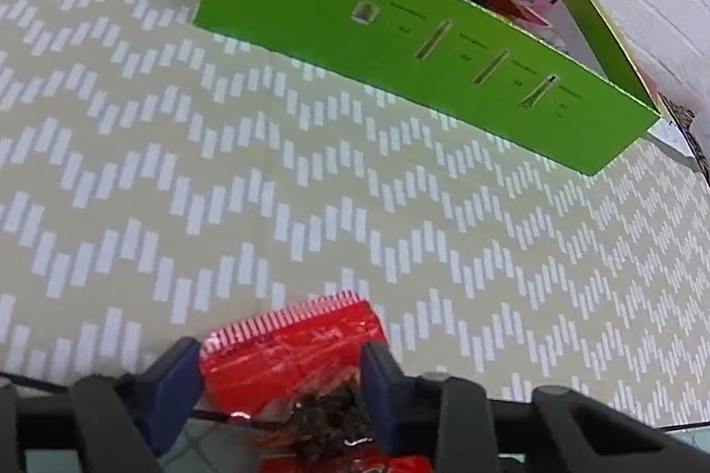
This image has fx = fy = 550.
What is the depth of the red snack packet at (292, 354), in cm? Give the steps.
Actual size ≈ 2.6 cm
Edge pixels: (278, 311), (306, 395)
Size in pixels = √((306 - 278)² + (395 - 311)²) = 89 px
Depth = focal length · actual size / size in pixels = 550 · 2.6 / 89 = 16.1 cm
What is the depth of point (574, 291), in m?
0.267
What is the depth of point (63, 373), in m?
0.143
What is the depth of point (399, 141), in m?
0.267
